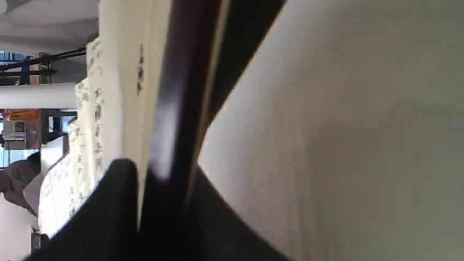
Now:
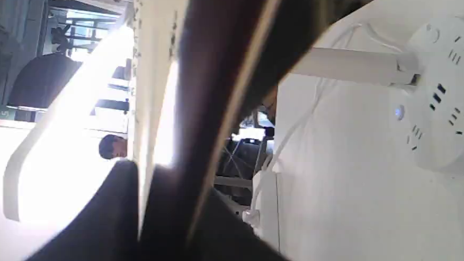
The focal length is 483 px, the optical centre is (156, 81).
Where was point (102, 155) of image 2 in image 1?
out of view
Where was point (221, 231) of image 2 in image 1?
on the gripper
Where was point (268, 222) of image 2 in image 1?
hidden
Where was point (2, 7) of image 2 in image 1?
out of view
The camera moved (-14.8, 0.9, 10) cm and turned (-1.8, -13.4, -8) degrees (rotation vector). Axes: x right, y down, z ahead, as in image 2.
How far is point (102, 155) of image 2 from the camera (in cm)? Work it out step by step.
Same point in image 1: out of view, so can't triangulate
Depth by eye ≈ 368.1 cm
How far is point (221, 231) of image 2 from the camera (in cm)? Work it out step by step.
Same point in image 1: it moves with the camera, so can't triangulate
Depth by eye ≈ 8.3 cm
